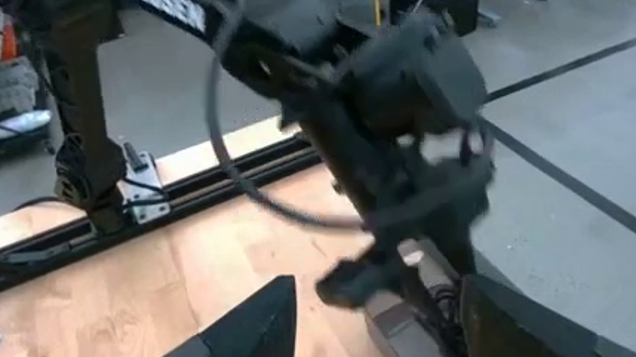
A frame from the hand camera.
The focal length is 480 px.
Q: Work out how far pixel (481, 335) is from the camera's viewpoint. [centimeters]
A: Depth: 9.1 centimeters.
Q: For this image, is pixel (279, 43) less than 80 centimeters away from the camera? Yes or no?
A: yes
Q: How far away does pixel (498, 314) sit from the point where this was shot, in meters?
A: I'd say 0.083 meters.
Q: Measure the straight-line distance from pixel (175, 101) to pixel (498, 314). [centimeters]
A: About 294.4 centimeters.
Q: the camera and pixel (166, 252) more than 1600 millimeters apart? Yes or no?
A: no
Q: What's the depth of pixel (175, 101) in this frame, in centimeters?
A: That's 285.8 centimeters.
